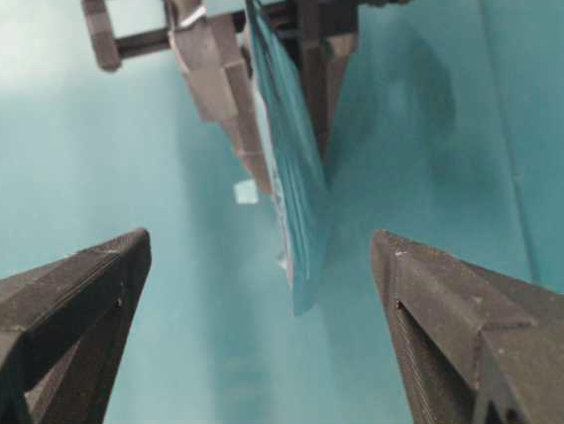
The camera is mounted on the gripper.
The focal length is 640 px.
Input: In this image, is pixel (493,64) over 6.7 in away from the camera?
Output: yes
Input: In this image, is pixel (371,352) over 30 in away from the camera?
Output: no
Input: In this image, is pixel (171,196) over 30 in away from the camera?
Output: no
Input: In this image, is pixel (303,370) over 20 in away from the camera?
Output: no
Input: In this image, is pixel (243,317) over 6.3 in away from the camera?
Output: yes
